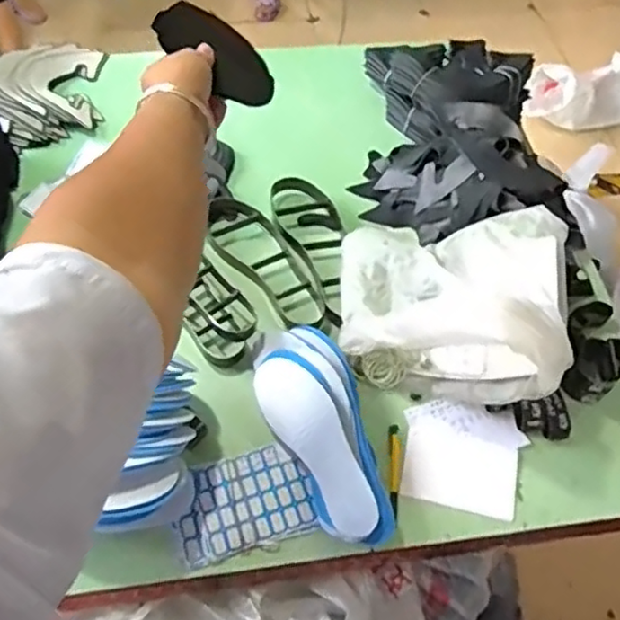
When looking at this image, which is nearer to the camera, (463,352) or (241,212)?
(463,352)

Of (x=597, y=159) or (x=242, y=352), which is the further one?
(x=597, y=159)

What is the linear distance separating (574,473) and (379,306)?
35.5cm

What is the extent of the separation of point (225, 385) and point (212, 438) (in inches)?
3.20

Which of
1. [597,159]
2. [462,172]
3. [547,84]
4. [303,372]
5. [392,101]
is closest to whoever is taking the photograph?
[303,372]

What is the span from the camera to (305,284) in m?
1.002

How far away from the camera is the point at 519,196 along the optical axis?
0.984 metres

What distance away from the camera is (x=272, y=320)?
940mm

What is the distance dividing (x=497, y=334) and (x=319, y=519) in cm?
32.6

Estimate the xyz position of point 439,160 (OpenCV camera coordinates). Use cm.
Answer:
(21.7, -25.1, 105.3)

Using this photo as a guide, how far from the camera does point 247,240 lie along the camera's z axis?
3.483 feet

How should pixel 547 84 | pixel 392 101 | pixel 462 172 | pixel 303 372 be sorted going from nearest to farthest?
pixel 303 372 → pixel 462 172 → pixel 392 101 → pixel 547 84

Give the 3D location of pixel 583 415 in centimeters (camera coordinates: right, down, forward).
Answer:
(40.2, 15.5, 92.4)

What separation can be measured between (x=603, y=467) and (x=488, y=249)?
0.346 metres

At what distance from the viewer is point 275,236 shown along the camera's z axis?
3.497 ft

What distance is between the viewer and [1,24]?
8.045 ft

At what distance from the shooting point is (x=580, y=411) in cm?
92.6

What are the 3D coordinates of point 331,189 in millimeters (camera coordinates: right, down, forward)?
(38, -215, 1117)

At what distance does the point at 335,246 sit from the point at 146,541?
0.528m

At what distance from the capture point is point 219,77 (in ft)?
1.973

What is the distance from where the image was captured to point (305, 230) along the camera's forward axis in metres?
1.092

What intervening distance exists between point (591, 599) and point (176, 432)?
1.190 metres

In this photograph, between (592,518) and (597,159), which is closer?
(592,518)
